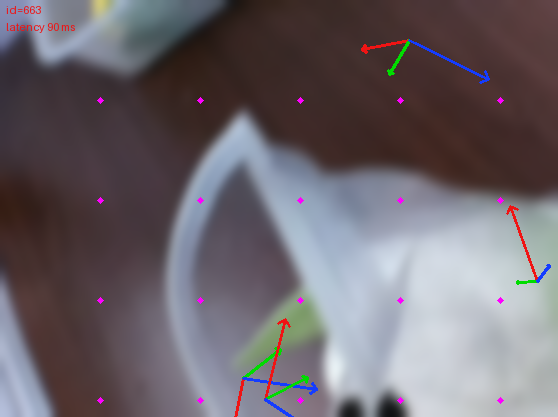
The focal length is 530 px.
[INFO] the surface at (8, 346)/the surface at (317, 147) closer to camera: The surface at (317, 147).
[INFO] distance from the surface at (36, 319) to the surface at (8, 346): 0.05 m.
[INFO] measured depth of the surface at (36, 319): 0.48 m.
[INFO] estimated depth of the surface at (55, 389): 0.45 m.
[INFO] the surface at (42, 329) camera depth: 0.48 m.
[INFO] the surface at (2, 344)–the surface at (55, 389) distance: 0.10 m.
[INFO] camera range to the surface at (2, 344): 0.50 m.
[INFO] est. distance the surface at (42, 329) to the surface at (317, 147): 0.32 m.
